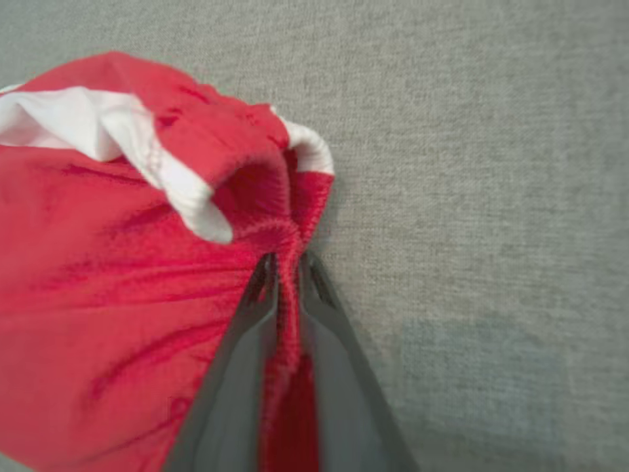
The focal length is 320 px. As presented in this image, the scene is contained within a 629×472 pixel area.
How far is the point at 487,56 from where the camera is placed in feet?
0.35

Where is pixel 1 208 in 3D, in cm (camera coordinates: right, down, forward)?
(-13.8, -1.2, 12.4)

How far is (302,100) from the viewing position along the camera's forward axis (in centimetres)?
11.6

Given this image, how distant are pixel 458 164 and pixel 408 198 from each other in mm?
17

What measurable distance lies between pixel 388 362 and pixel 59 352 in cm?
11.1

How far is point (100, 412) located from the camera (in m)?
0.10

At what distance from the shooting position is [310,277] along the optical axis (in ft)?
0.28

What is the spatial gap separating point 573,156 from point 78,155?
6.32 inches

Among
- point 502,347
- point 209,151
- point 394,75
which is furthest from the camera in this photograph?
point 394,75

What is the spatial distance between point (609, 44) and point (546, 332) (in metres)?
0.09

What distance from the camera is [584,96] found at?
9.8cm

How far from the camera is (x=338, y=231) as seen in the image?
10.3cm

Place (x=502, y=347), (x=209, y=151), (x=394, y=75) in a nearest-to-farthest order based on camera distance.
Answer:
1. (x=209, y=151)
2. (x=502, y=347)
3. (x=394, y=75)

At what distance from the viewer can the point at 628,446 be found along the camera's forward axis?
3.11 inches

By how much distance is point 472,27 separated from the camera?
4.31 inches

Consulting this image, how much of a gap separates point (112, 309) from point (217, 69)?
10.2 cm

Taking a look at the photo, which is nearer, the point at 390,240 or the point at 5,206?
the point at 390,240

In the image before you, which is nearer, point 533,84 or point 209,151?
point 209,151

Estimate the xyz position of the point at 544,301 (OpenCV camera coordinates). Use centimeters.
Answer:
(5.8, 1.7, 8.9)

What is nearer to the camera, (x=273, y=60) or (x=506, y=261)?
(x=506, y=261)

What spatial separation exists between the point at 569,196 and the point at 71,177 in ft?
0.54

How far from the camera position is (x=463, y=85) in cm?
10.5

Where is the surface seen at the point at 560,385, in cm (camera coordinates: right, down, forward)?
(6.0, 3.7, 8.4)
